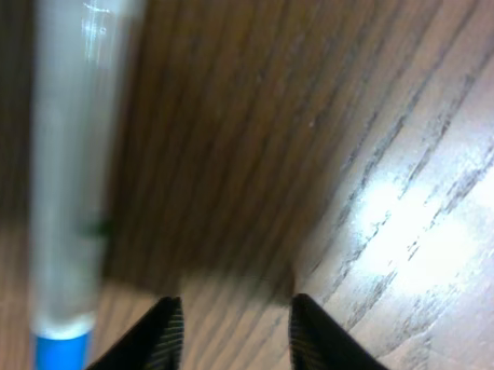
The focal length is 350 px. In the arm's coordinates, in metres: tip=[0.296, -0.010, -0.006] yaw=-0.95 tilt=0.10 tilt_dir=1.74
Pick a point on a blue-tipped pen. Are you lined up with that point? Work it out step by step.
Blue-tipped pen: pixel (70, 161)
Going straight down, the gripper lands at: (235, 298)
Error right in the picture ≈ -0.044 m
Error up in the picture ≈ 0.041 m
Picture right, in the arm's axes = (cos(yaw), sin(yaw)) = (cos(-0.95), sin(-0.95)) = (0.582, -0.813)
Picture up, in the arm's axes = (-sin(yaw), cos(yaw)) = (0.813, 0.582)
Move = error right × picture right + error up × picture up = -0.044 × (0.582, -0.813) + 0.041 × (0.813, 0.582) = (0.008, 0.060) m
Target = tip + move = (0.296, -0.010) + (0.008, 0.060) = (0.304, 0.050) m
Length of the move = √(0.008² + 0.060²) = 0.061 m
Lined up (within 0.02 m)? 0.061 ≥ 0.02, so no
